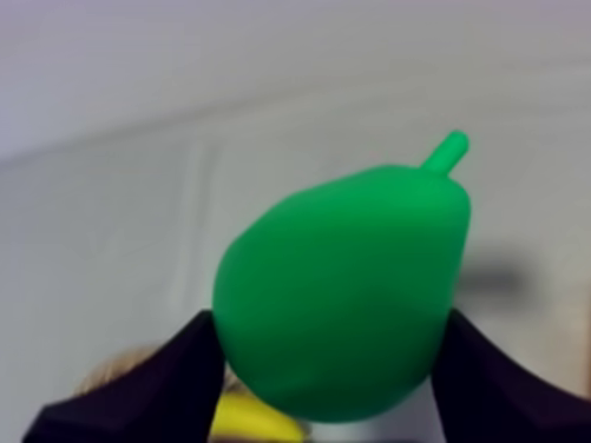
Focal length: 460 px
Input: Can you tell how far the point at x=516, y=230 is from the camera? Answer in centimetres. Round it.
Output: The estimated depth of the point at x=516, y=230 from the camera is 36 cm.
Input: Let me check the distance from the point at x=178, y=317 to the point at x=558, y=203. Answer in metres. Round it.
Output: Straight-line distance, the point at x=178, y=317 to the point at x=558, y=203: 0.36 m.
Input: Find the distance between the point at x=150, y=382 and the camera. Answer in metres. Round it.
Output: Looking through the camera, the point at x=150, y=382 is about 0.08 m away.
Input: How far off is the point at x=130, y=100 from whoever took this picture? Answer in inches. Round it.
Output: The camera is separated from the point at x=130, y=100 by 19 in.
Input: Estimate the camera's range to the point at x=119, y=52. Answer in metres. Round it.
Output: From the viewpoint of this photo, the point at x=119, y=52 is 0.43 m away.
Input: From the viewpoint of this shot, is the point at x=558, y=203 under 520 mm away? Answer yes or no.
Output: yes
